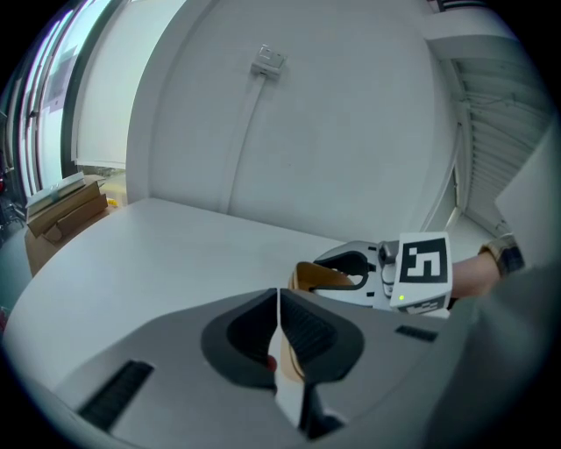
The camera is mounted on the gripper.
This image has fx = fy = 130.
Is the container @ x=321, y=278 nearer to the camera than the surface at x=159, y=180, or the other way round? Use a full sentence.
Between the surface at x=159, y=180 and the container @ x=321, y=278, the one closer to the camera is the container @ x=321, y=278.
